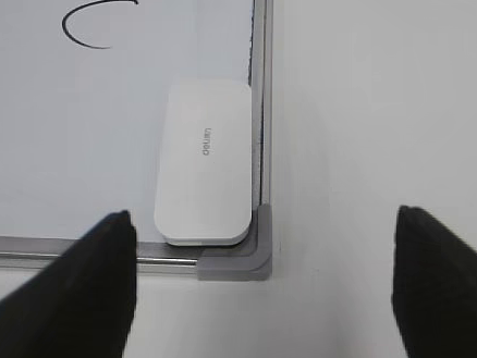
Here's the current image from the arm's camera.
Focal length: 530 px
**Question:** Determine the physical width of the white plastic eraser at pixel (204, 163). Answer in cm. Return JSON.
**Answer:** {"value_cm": 6}

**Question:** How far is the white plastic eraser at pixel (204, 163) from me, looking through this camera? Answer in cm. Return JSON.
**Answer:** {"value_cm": 37}

